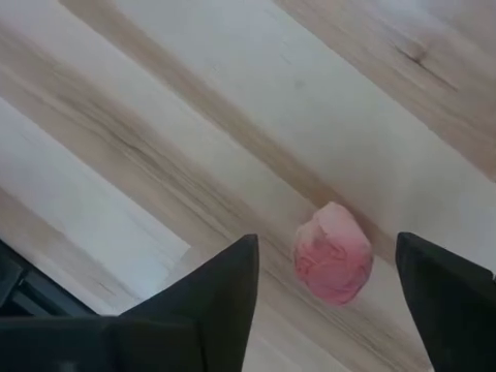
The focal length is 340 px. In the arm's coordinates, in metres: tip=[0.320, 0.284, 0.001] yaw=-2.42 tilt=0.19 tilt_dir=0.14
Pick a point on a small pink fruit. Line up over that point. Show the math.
Small pink fruit: at (332, 253)
Going straight down, the gripper lands at: (328, 244)
Error right in the image: about 0.002 m
Error up in the image: about -0.001 m
Image right, in the arm's axes = (cos(yaw), sin(yaw)) = (cos(-2.42), sin(-2.42)) = (-0.751, -0.661)
Image up, in the arm's axes = (-sin(yaw), cos(yaw)) = (0.661, -0.751)
Move = error right * image right + error up * image up = 0.002 * (-0.751, -0.661) + (-0.001) * (0.661, -0.751) = (-0.002, -0.001) m
New position = tip + move = (0.320, 0.284) + (-0.002, -0.001) = (0.318, 0.283) m
Length of the move = sqrt((-0.002)^2 + (-0.001)^2) = 0.002 m
Lined up before moving (within 0.02 m)? 0.002 < 0.02, so yes
